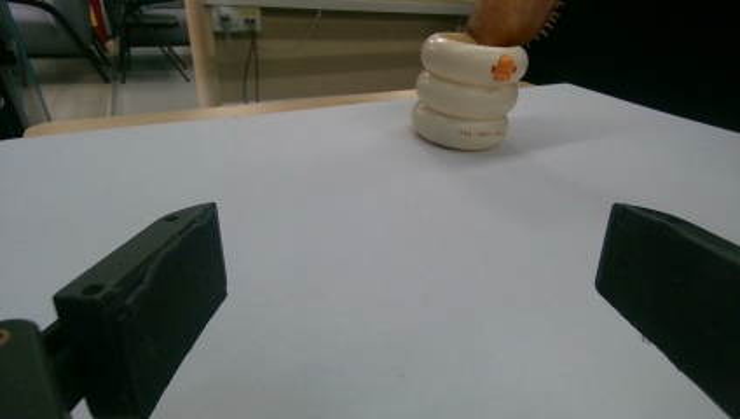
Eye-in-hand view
the spot at (372, 336) or the spot at (665, 283) nearer to camera
spot at (665, 283)

the spot at (690, 161) or the spot at (234, 60) nearer to camera
spot at (690, 161)

the spot at (278, 372) or the spot at (599, 48) nearer to camera
spot at (278, 372)

how far away is the spot at (229, 247) from the camera in this shot
(in cm) Digits only.
23.6

Give an estimate of the distance between the spot at (278, 372) and the spot at (599, 48). (in cm) Digits only.
114.8

